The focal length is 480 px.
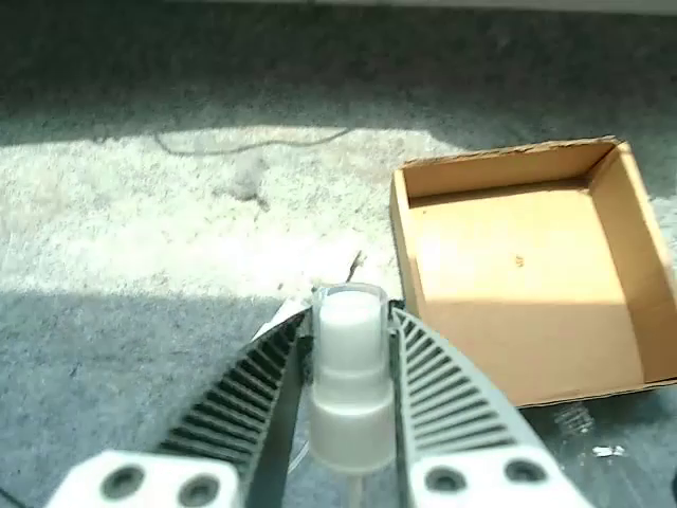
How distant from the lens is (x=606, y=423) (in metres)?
0.291

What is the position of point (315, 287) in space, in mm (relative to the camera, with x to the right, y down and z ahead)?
(-15, 23, 321)

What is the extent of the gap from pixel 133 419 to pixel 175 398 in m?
0.026

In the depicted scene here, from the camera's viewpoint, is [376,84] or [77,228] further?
[376,84]

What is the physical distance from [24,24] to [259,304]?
0.318 m

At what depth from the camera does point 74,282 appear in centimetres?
32.3

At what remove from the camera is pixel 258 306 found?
0.317m

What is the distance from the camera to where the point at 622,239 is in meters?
0.317

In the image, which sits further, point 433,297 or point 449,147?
point 449,147

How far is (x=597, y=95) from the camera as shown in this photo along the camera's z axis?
0.373 m

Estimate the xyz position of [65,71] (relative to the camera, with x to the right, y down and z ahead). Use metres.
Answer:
(-0.218, -0.145, 0.382)

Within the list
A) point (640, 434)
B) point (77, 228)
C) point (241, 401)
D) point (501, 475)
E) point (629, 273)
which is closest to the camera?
point (501, 475)

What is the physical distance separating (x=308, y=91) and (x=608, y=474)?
32.9cm

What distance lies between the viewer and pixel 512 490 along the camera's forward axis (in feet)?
0.231

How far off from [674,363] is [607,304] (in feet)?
0.170

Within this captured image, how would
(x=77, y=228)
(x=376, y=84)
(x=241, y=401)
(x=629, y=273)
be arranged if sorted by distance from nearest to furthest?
1. (x=241, y=401)
2. (x=629, y=273)
3. (x=77, y=228)
4. (x=376, y=84)

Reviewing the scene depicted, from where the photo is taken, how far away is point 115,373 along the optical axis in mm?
302

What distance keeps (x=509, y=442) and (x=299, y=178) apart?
28.8cm

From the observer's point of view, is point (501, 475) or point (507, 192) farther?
point (507, 192)

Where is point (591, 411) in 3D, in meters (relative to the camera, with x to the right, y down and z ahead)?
(0.155, 0.097, 0.294)

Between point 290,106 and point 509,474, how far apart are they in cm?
33.7

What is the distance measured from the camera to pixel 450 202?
1.117ft

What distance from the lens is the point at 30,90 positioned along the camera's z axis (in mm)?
376
